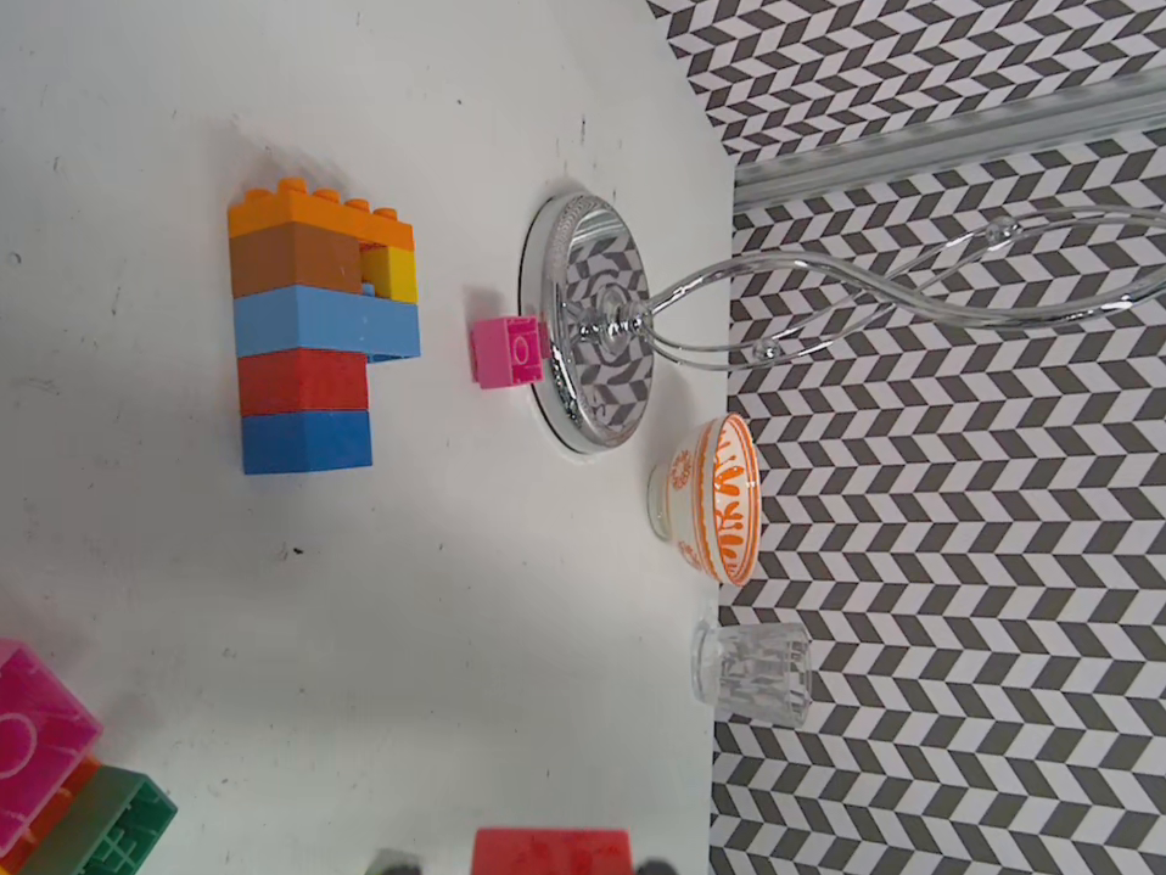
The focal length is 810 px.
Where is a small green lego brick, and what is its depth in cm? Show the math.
Position in the image: (93, 851)
Edges: (64, 819), (137, 869)
Span in pixels = √((137 - 64)² + (869 - 819)²) = 88 px
Real span ≈ 2.3 cm
Depth = focal length × real span / span in pixels = 810 × 2.3 / 88 = 21.2 cm
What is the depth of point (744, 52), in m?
0.702
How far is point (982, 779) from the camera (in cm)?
68.5
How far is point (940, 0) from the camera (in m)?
0.637
